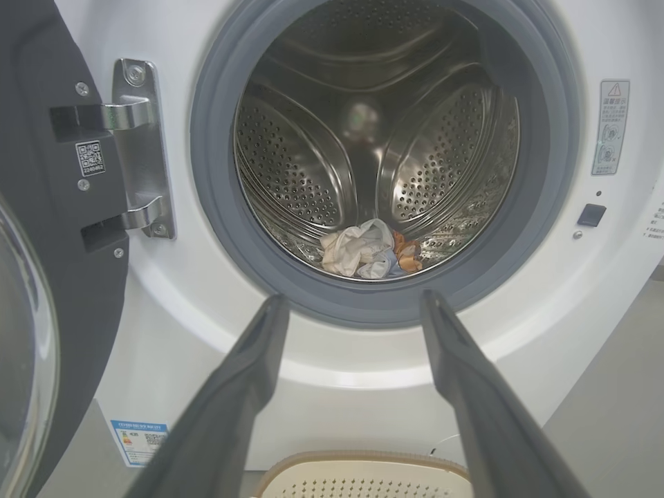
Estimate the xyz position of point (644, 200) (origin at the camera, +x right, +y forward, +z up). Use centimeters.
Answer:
(29.2, 28.1, 4.5)

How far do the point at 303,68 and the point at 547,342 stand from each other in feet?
1.713

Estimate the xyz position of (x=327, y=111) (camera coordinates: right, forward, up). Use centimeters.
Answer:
(-0.8, 57.6, 23.8)

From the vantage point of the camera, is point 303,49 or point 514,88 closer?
point 514,88

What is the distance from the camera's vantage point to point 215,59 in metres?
0.240

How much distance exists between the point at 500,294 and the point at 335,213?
1.279 feet

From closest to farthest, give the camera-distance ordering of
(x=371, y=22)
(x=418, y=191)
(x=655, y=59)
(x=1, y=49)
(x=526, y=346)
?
(x=1, y=49) → (x=655, y=59) → (x=526, y=346) → (x=371, y=22) → (x=418, y=191)

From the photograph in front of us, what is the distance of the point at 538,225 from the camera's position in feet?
1.020

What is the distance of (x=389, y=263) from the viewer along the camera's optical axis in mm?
442

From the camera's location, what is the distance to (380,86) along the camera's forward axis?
540 mm

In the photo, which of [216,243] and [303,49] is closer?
[216,243]

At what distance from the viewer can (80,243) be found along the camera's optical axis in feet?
0.747

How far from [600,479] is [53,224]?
80.2 centimetres

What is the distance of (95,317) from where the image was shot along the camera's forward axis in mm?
257

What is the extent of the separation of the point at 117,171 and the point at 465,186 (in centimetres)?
58.0

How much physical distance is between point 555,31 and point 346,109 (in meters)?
0.379

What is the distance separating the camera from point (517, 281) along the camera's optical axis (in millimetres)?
349

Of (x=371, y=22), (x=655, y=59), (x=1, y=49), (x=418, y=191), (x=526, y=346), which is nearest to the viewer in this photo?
(x=1, y=49)

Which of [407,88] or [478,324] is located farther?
[407,88]

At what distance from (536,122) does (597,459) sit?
628mm

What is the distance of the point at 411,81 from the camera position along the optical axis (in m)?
0.532

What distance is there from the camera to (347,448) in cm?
46.4

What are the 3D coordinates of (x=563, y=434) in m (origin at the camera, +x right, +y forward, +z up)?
(0.428, 0.584, -0.347)
